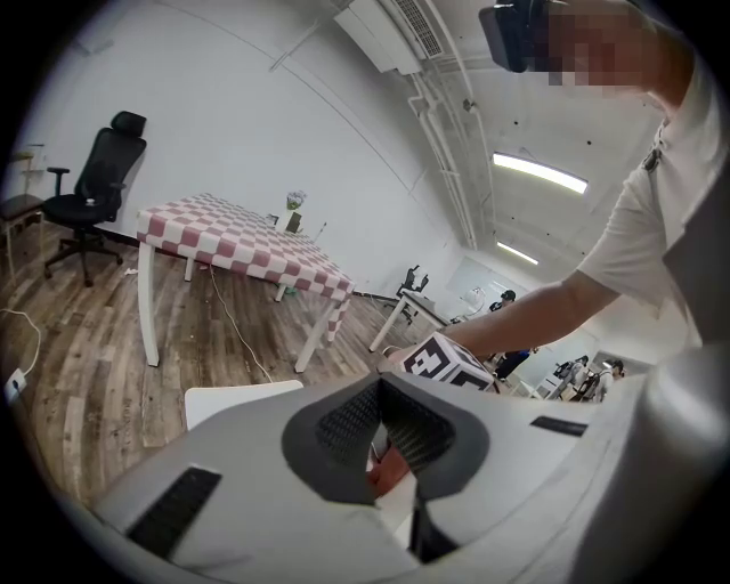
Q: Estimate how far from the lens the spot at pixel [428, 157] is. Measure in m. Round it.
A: 2.44
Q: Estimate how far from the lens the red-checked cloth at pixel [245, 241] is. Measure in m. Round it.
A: 0.59
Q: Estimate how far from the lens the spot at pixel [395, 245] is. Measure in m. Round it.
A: 3.05
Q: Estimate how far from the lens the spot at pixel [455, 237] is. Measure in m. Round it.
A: 4.50
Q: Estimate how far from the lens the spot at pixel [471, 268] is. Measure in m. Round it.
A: 5.32
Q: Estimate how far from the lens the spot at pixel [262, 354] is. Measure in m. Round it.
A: 0.99
